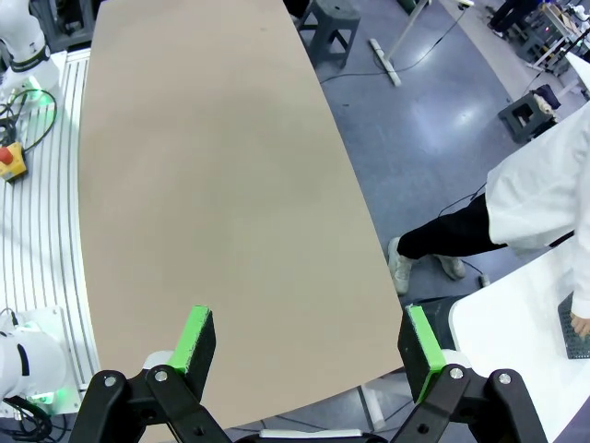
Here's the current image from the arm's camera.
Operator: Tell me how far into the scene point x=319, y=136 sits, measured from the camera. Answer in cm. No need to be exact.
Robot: 76
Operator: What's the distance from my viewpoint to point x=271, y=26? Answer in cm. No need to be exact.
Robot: 86
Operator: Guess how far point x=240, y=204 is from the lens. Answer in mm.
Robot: 653
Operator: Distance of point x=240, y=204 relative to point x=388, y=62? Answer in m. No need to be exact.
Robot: 2.14
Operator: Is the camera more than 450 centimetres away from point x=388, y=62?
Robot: no
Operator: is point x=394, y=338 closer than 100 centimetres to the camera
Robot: yes
